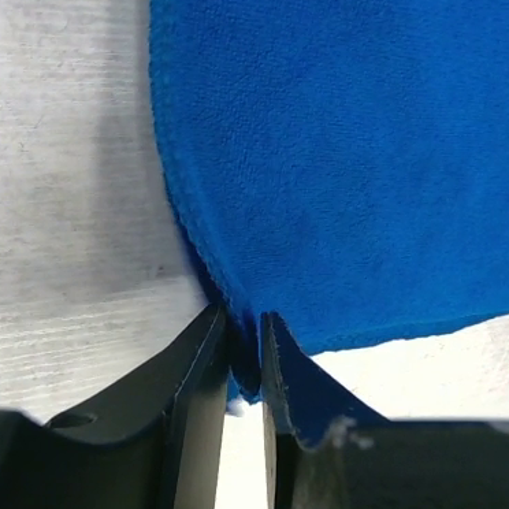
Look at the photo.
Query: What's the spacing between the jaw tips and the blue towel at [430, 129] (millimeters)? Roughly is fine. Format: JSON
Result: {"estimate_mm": 84}
